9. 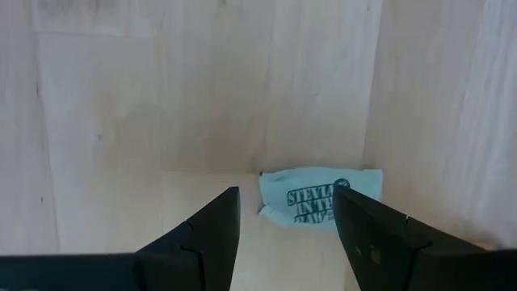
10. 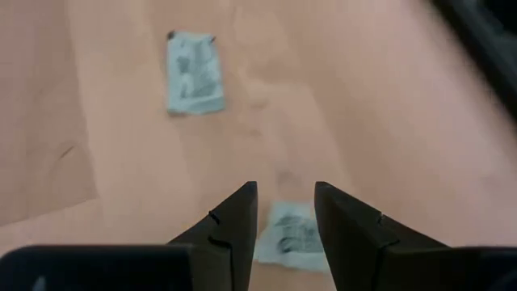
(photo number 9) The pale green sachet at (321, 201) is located 0.019 meters from the end effector's fingertips.
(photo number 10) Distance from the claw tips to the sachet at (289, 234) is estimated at 0.047 meters.
